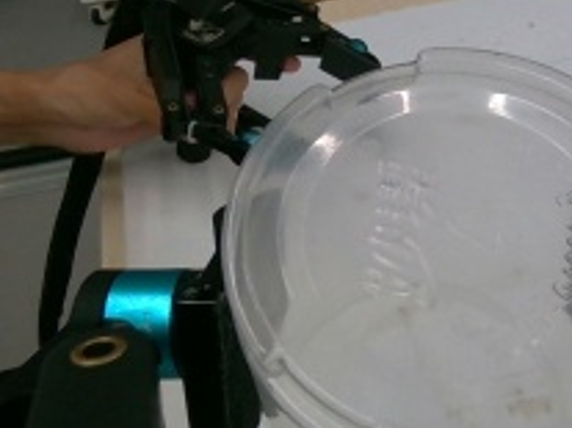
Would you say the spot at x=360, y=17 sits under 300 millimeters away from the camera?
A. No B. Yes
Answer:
A. No
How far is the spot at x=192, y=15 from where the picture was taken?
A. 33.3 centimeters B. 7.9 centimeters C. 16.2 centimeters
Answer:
A. 33.3 centimeters
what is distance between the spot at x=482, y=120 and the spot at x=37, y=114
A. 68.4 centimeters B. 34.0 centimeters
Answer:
B. 34.0 centimeters
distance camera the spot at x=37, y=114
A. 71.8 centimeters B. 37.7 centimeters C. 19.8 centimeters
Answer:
B. 37.7 centimeters
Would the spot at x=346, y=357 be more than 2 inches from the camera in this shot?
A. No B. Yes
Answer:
B. Yes
